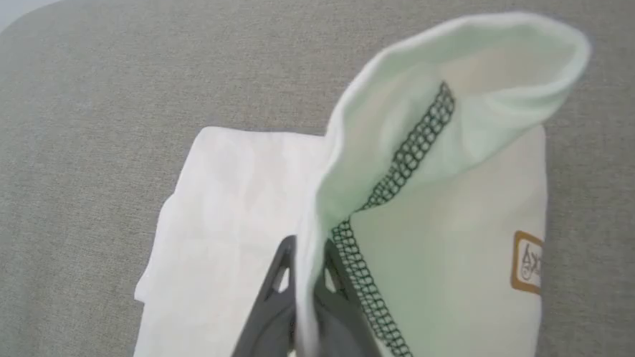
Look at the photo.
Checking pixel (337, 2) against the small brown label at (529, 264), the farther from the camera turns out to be pixel (337, 2).
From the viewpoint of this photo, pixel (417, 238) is 0.139 metres away.
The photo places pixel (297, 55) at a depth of 0.268 metres.
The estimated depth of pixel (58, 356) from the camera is 0.221 metres.
